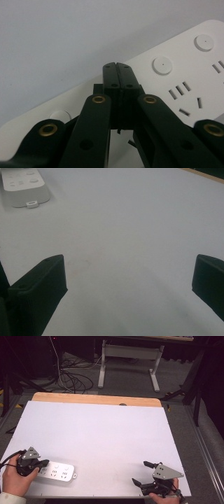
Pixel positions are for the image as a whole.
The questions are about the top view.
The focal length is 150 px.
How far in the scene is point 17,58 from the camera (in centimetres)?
14.6

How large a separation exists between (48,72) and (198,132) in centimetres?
12.9

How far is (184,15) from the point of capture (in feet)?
0.569

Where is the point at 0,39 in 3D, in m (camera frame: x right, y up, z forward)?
(-0.116, 0.046, 0.152)

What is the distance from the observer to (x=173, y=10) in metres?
0.175

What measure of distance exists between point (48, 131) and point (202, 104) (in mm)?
102

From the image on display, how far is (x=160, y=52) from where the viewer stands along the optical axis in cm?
12.1

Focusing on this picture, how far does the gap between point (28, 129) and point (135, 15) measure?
152 mm

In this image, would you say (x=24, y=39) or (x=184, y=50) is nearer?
(x=184, y=50)

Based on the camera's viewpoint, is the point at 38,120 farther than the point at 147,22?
No

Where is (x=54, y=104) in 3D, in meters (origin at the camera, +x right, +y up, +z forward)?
(-0.039, -0.014, 0.102)

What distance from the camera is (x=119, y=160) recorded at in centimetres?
9.5

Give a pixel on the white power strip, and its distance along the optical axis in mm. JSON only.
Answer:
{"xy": [180, 75], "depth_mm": 115}

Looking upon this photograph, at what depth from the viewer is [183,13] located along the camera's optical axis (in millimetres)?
174

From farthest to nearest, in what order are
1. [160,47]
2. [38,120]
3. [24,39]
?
[24,39], [160,47], [38,120]

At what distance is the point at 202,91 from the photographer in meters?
0.112

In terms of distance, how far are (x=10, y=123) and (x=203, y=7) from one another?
0.221 m

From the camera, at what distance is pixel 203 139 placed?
0.059 m
